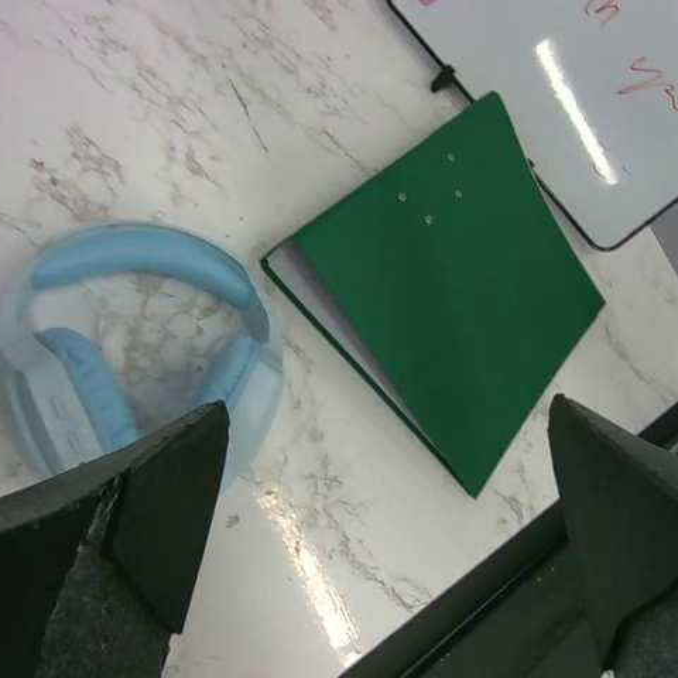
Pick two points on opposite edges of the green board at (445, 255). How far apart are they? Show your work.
Actual size ≈ 27.5 cm
Edges: (391, 166), (535, 401)
Apparent size = √((535 − 391)² + (401 − 166)²) = 276 px
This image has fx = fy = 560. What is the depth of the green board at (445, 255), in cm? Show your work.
Distance from the camera = focal length × actual size / apparent size = 560 × 27.5 / 276 = 55.8 cm
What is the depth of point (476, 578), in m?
0.494
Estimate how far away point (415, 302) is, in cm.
48.9
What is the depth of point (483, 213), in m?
0.558
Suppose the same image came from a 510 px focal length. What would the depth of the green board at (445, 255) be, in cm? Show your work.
Distance from the camera = focal length × actual size / apparent size = 510 × 27.5 / 276 = 50.8 cm
